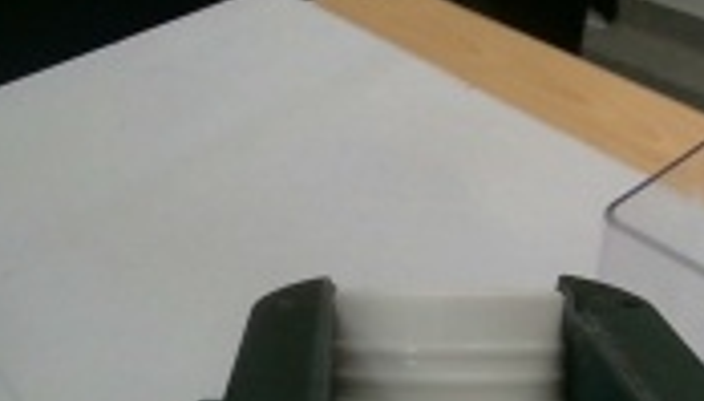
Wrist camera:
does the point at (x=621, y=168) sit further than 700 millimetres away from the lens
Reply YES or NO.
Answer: NO.
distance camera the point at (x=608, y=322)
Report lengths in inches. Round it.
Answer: It's roughly 4 inches from the lens.
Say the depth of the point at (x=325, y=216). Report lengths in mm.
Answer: Roughly 423 millimetres.
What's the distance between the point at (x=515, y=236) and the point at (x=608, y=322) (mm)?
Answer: Best guess: 319 millimetres.
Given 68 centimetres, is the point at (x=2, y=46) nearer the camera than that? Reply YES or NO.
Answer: NO.
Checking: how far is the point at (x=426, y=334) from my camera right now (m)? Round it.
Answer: It's about 0.09 metres away.
